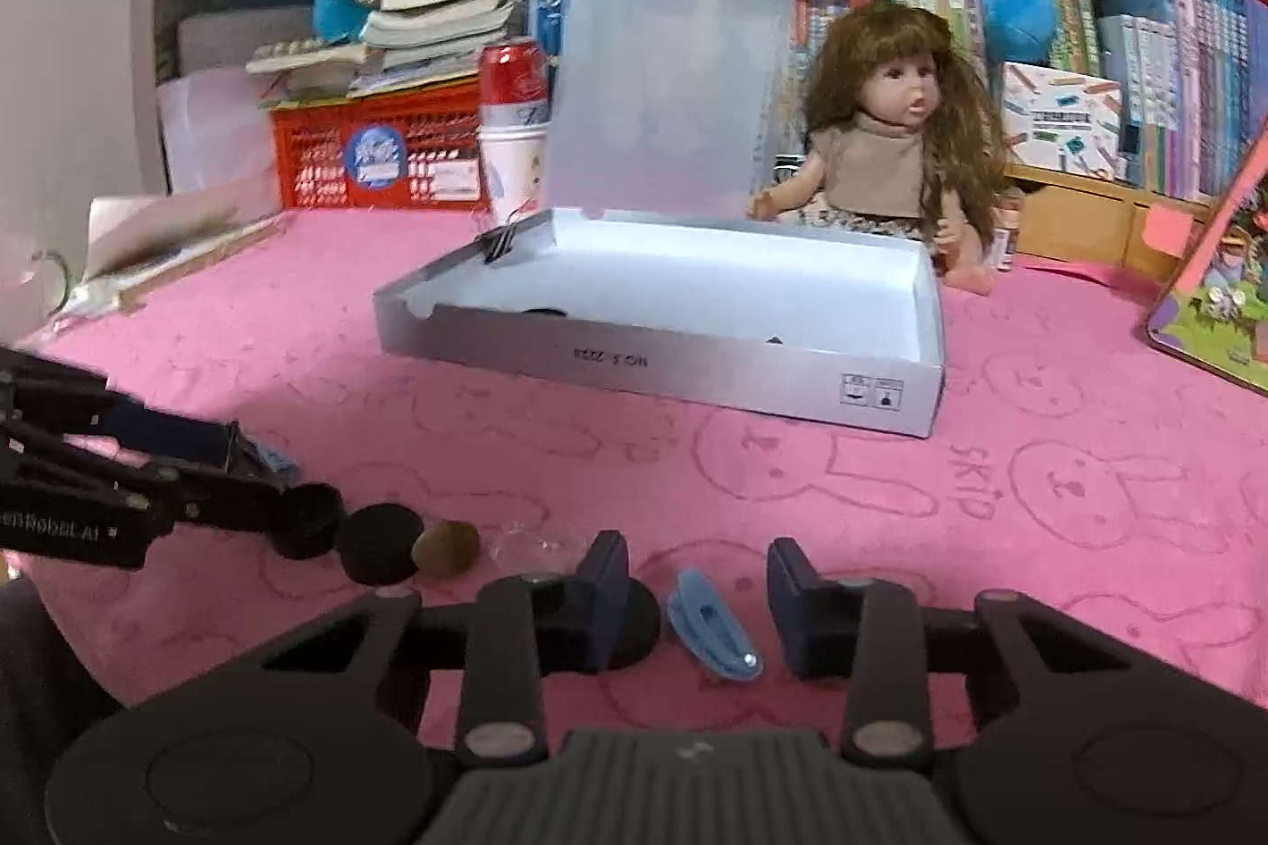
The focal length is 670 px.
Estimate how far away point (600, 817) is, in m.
0.046
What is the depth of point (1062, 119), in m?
0.501
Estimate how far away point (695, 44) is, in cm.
54.7
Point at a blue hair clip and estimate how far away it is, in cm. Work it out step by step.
Position in the image: (709, 624)
Opposite edges: (684, 648), (733, 615)
Apparent size = √((733 - 684)² + (648 - 615)²) = 59 px
Actual size ≈ 1.7 cm
Depth = focal length × actual size / apparent size = 670 × 1.7 / 59 = 19.3 cm
